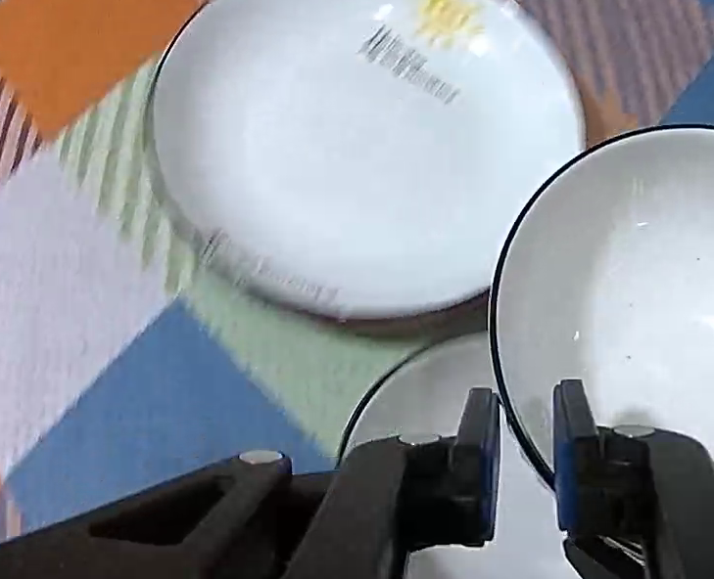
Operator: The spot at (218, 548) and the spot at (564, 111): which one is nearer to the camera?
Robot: spot at (218, 548)
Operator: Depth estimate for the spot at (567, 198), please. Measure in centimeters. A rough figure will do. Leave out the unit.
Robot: 19
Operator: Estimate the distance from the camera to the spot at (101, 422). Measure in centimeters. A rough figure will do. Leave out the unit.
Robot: 33
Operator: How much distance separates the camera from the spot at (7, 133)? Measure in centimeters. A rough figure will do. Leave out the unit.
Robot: 38
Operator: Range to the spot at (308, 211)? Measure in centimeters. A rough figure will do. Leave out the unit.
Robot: 34
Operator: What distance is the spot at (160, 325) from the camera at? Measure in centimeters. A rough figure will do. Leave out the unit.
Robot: 34
